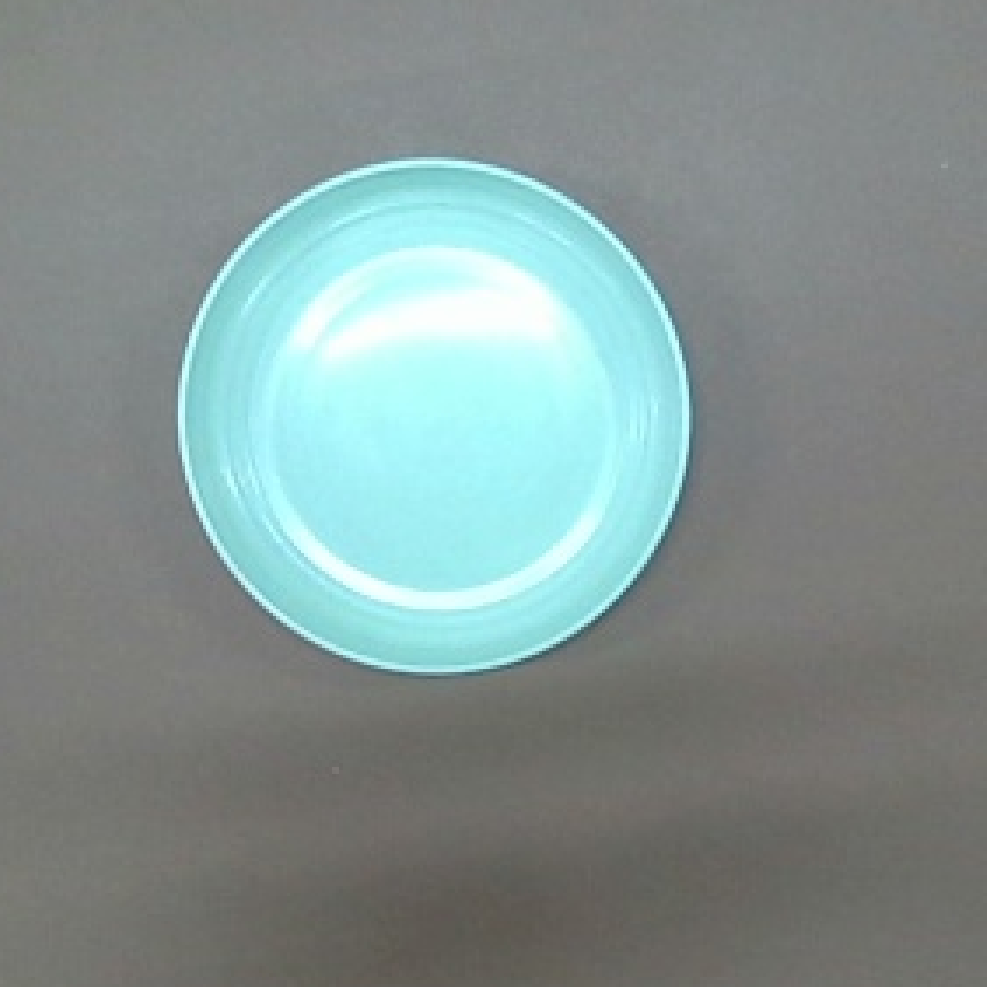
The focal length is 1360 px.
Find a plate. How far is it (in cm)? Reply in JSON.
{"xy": [435, 383], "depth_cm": 54.1}
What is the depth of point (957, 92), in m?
0.533
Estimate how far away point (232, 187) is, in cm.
53.5
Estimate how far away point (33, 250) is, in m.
0.537
